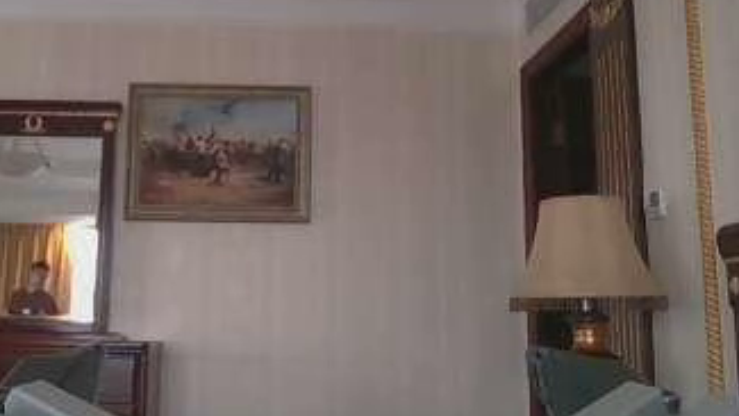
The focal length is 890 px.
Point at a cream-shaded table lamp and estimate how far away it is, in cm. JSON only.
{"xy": [587, 262], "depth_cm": 245.4}
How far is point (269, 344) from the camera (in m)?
3.740
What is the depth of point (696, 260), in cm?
235.1
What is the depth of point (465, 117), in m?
3.955
